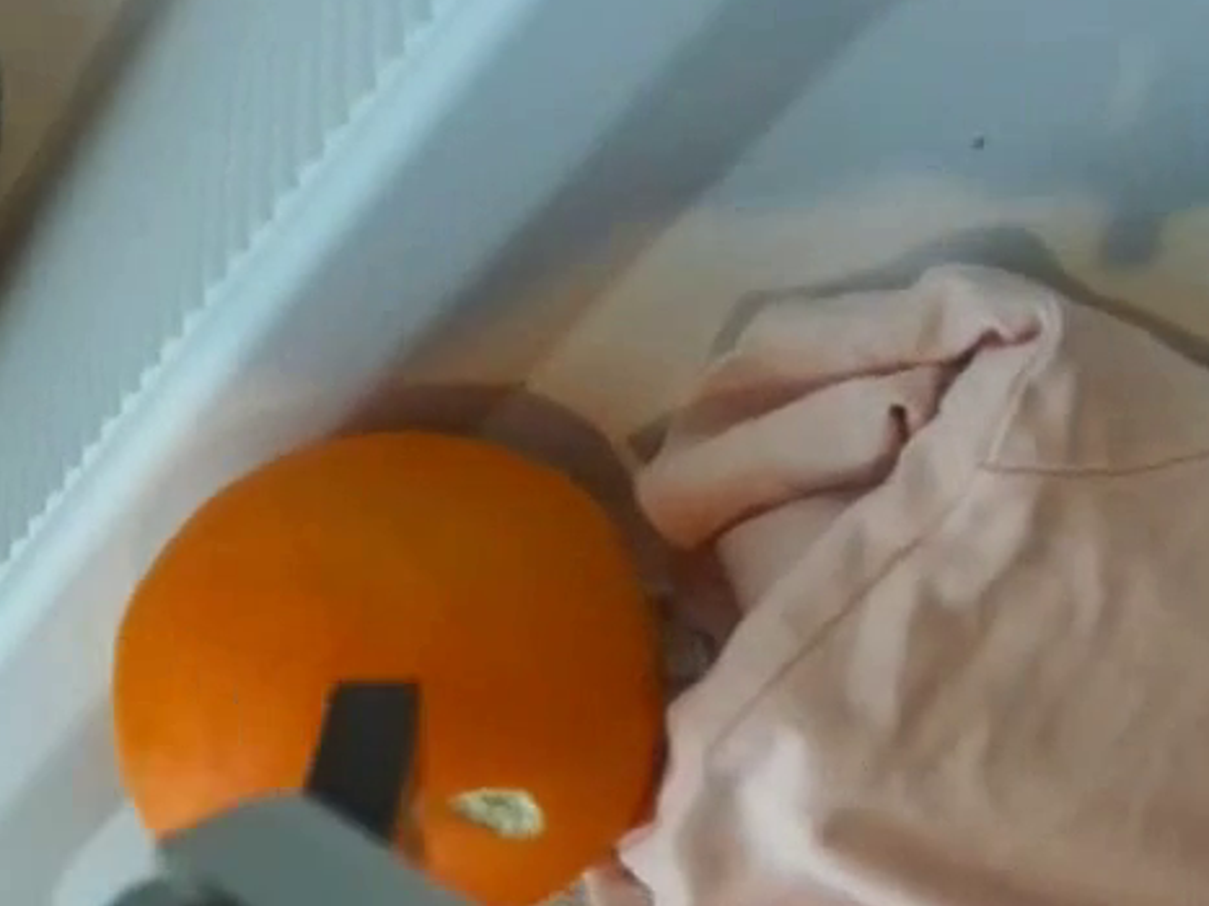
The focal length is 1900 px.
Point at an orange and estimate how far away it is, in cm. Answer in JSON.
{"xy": [402, 557], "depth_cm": 23.7}
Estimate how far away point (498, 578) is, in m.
0.240
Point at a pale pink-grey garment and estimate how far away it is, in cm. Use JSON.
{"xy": [1023, 855], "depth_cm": 25.5}
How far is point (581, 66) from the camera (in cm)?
22.6
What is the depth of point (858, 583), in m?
0.245
